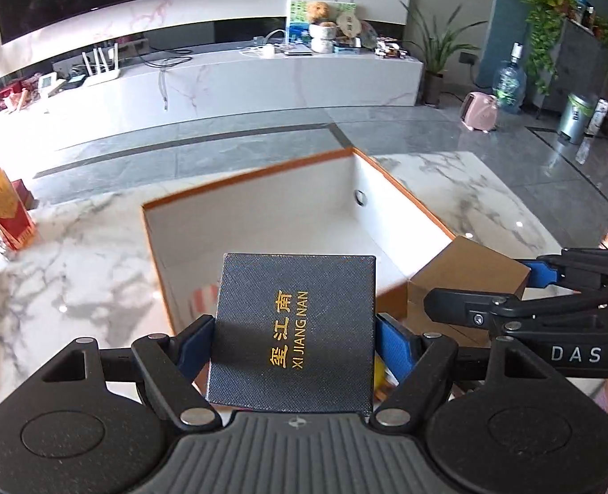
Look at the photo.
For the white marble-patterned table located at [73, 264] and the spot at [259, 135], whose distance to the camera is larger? The spot at [259, 135].
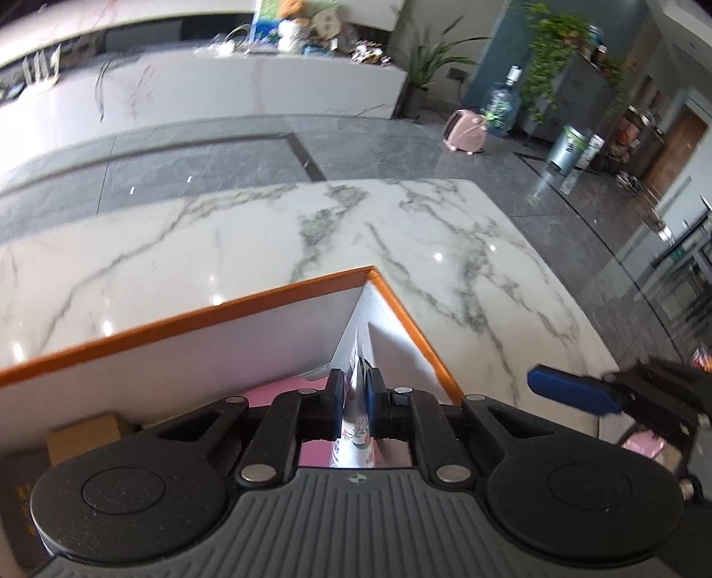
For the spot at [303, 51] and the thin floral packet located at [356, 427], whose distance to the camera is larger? The spot at [303, 51].
